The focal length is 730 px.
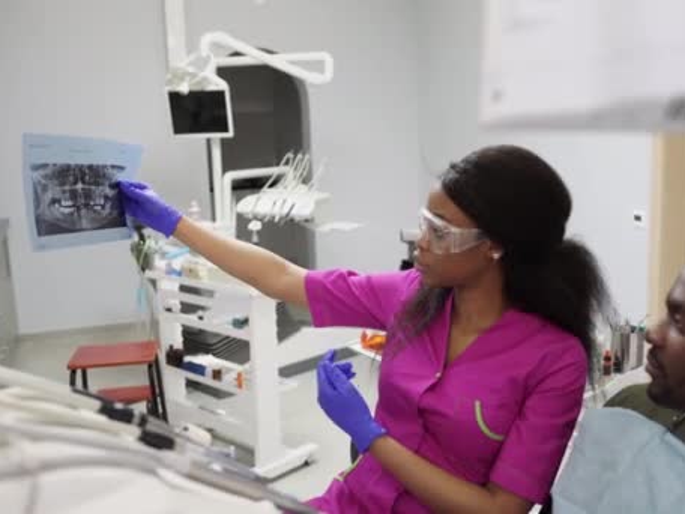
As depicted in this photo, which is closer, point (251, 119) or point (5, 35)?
point (5, 35)

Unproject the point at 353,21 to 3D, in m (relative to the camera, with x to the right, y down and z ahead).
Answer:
(0.08, -1.62, 5.07)

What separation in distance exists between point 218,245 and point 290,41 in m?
3.45

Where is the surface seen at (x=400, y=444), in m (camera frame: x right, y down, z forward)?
(0.11, 0.37, 1.44)

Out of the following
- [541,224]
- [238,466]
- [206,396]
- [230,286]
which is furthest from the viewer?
[206,396]

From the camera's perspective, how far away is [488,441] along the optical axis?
4.50ft

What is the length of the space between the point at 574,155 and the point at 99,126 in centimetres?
292

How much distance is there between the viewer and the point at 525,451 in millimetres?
1297

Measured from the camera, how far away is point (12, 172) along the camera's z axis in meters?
4.64

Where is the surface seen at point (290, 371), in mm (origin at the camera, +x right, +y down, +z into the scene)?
(-291, 646, 4140)

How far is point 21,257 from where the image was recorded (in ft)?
15.5

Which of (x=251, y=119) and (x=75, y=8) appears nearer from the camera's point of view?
(x=75, y=8)

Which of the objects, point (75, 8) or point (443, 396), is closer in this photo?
point (443, 396)

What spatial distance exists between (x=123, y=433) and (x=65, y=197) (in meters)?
1.17

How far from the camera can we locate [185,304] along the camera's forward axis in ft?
11.7

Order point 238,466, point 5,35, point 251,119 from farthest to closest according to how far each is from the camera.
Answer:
point 251,119
point 5,35
point 238,466

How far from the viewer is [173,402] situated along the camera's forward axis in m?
3.22

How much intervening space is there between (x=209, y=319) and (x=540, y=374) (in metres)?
1.90

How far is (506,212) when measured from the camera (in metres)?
1.38

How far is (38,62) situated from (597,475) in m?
4.36

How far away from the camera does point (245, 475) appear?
740 mm

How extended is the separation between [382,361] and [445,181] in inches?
16.2

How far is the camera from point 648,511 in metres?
1.09
